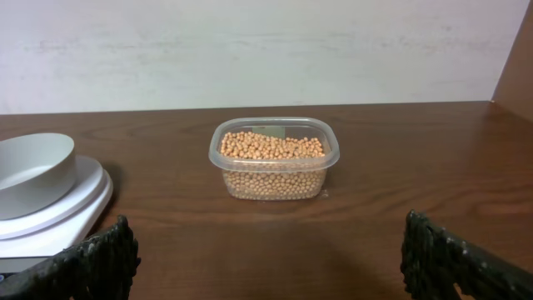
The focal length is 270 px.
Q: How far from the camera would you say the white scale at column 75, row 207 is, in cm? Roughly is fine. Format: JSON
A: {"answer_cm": 30}
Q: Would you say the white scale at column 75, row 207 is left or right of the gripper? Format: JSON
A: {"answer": "left"}
